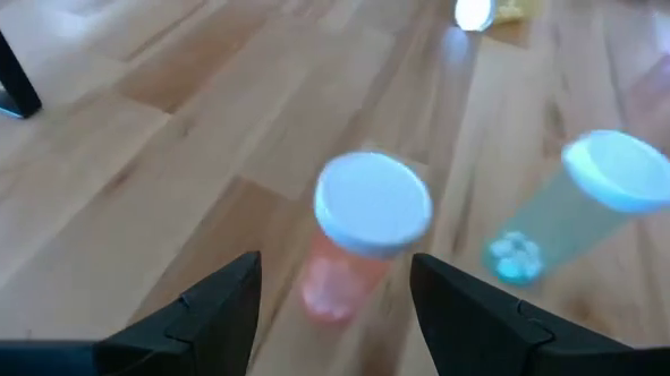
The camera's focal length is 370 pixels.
1. From the camera's view, does the pale green bottle at column 579, row 204 add to the count of things on the gripper's left side?
no
2. In a left-right flipped copy of this image, is the gripper to the right or left of the pale green bottle at column 579, row 204?
right
